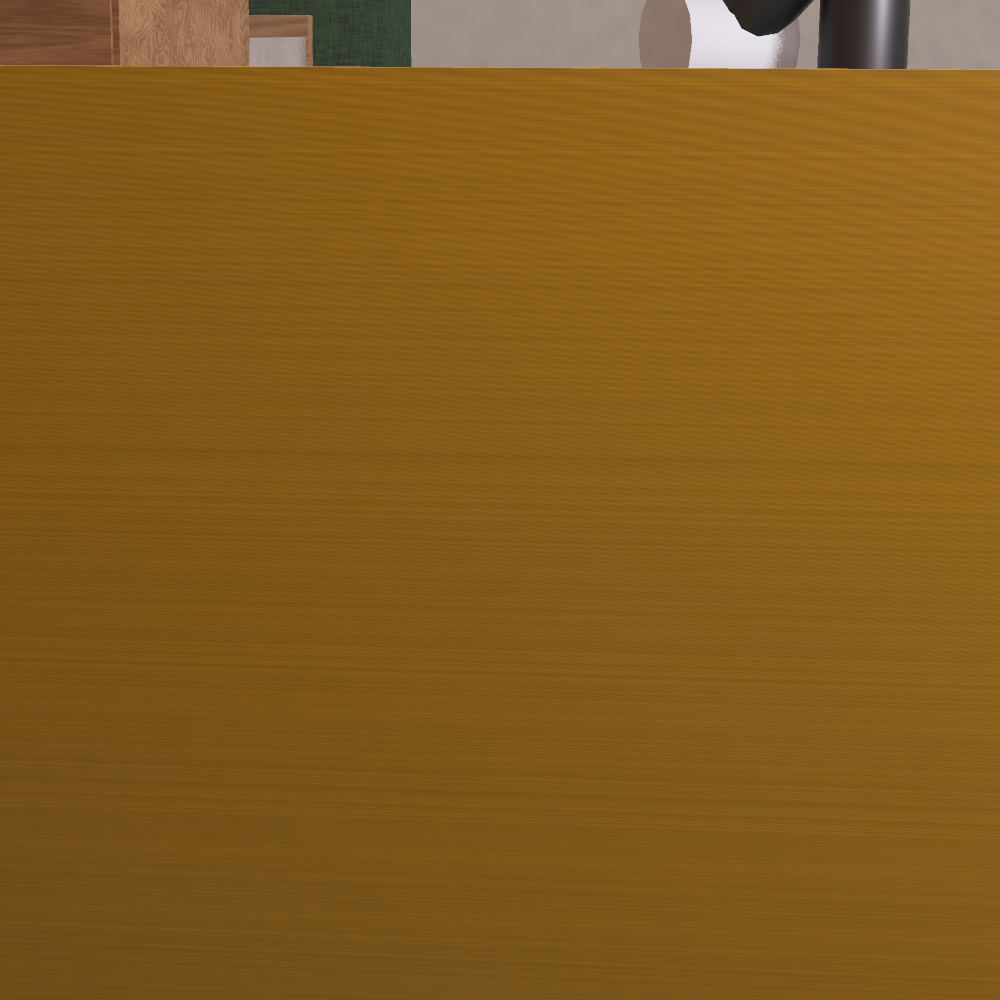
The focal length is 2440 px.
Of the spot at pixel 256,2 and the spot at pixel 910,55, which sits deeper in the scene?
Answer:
The spot at pixel 910,55
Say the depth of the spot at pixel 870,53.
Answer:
About 1.99 m
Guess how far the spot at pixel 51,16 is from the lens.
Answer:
About 1.82 m
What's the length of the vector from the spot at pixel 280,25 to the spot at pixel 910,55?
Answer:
About 2.75 m
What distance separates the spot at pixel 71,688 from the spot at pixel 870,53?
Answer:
About 0.91 m
